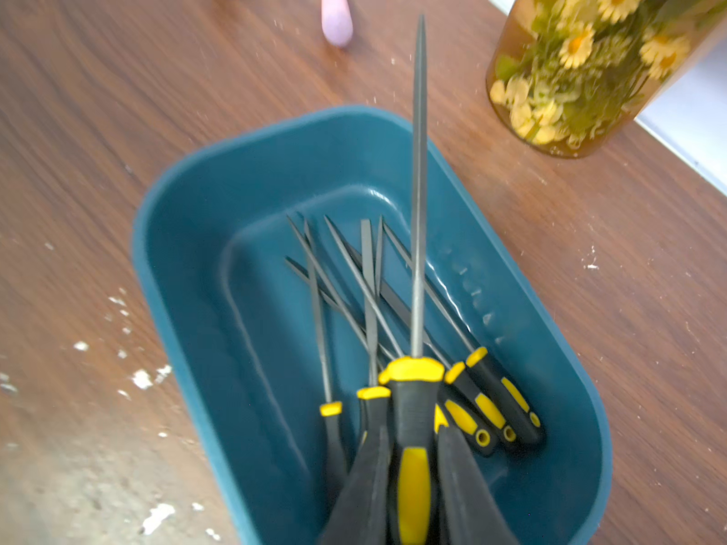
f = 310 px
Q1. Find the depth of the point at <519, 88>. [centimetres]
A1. It's roughly 27 cm from the lens.

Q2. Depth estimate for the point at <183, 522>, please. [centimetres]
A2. Estimated at 17 cm.

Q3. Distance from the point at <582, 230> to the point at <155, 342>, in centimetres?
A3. About 35 cm, straight-line.

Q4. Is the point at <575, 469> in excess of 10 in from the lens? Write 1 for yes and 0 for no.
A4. 0

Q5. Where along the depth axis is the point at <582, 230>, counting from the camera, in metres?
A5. It's about 0.27 m away.

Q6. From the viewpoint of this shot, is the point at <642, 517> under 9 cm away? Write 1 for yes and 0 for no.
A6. 0

